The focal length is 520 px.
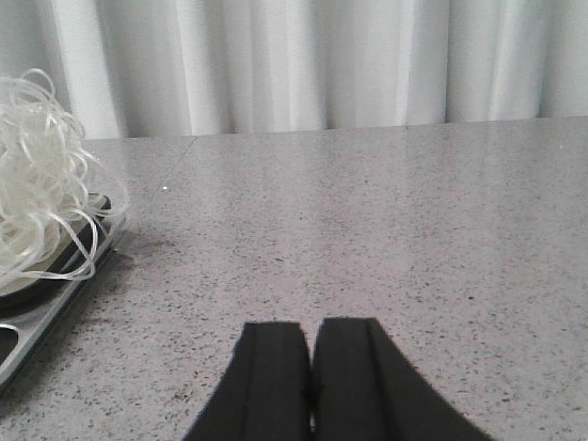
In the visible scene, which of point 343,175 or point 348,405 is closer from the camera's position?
point 348,405

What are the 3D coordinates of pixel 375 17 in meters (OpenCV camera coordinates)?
(0.102, -0.254, 0.660)

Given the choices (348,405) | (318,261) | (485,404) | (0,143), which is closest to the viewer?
(348,405)

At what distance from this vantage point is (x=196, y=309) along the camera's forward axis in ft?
1.01

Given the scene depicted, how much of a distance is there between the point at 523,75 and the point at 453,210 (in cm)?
34.4

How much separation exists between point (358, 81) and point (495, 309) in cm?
47.1

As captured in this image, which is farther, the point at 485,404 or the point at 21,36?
the point at 21,36

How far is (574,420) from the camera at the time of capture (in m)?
0.22

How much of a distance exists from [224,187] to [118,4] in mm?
318

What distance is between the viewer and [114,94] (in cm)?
67.9

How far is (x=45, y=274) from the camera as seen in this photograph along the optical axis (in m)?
0.28

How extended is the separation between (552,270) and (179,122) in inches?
20.73

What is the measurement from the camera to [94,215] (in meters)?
0.36

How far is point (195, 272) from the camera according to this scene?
0.35 metres

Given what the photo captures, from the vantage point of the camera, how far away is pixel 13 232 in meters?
0.29

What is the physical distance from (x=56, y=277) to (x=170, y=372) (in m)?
0.09

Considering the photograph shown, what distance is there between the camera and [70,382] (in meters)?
0.26

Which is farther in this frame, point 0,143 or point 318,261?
point 318,261

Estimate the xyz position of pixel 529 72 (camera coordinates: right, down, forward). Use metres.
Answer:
(0.299, -0.188, 0.668)

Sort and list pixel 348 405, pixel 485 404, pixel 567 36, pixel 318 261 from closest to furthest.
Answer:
pixel 348 405, pixel 485 404, pixel 318 261, pixel 567 36

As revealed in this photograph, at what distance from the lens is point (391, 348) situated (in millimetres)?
94

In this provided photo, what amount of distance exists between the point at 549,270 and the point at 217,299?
0.676ft

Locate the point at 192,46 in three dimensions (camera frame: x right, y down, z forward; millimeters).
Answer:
(-126, -216, 655)
